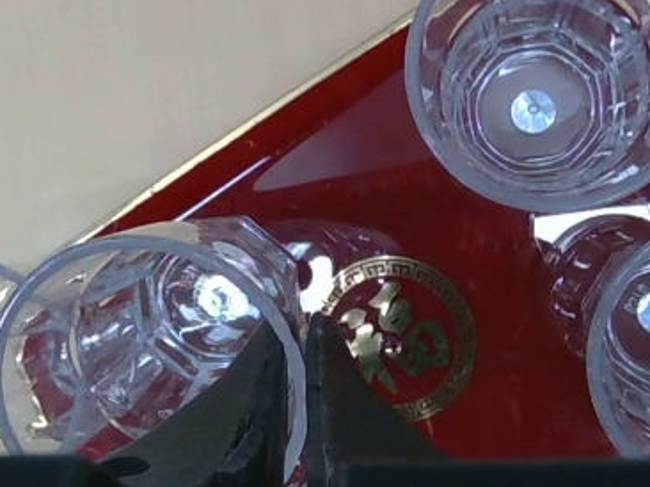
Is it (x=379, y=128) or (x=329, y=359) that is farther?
(x=379, y=128)

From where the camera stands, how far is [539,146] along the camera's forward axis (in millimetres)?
205

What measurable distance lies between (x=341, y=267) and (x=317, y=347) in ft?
0.35

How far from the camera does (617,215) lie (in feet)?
0.69

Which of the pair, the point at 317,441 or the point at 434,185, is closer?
the point at 317,441

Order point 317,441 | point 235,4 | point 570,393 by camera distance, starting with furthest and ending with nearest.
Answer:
point 235,4 > point 570,393 > point 317,441

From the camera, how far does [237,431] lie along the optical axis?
8.6 centimetres

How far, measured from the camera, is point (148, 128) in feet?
0.80

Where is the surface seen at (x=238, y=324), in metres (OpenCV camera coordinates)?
(-0.022, 0.020, 0.177)

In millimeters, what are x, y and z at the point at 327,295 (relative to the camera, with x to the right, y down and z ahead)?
(1, 17, 231)

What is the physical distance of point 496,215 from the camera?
0.22 metres

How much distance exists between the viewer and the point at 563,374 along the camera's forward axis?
0.22m

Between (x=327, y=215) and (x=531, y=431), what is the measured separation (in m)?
0.09

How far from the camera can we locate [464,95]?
8.08 inches

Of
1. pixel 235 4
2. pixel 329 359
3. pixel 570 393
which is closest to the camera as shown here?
pixel 329 359

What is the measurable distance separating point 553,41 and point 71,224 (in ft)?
0.56

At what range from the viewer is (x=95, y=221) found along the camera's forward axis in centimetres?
25.0

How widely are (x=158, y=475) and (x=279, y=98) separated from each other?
0.16m

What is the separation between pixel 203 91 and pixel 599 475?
0.22 metres

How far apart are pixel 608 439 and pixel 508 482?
0.664 feet

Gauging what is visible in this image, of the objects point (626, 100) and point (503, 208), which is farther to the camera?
point (503, 208)

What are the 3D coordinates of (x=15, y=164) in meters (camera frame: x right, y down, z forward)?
(-0.114, -0.029, 0.256)

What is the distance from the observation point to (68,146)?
0.25 metres
